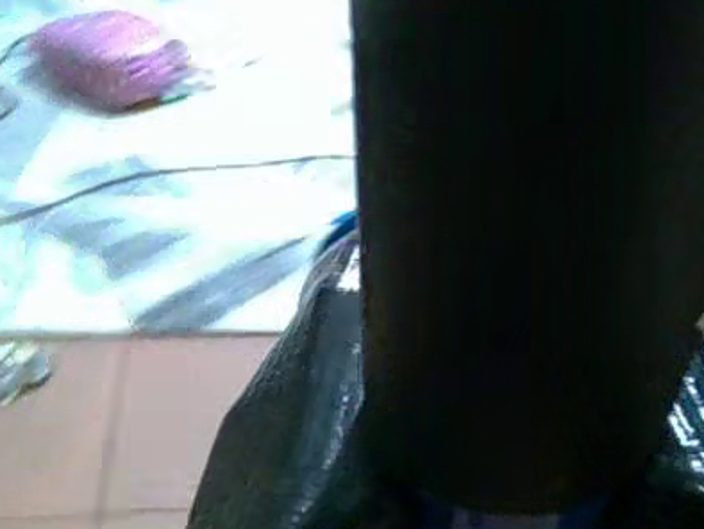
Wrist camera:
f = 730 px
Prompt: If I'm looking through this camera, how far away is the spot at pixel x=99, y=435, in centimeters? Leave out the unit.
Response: 95.0

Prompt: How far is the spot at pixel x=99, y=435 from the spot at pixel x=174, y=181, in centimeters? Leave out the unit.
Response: 52.0

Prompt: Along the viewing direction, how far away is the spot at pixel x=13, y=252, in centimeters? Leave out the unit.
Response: 115.5

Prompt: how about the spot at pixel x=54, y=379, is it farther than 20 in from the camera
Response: yes

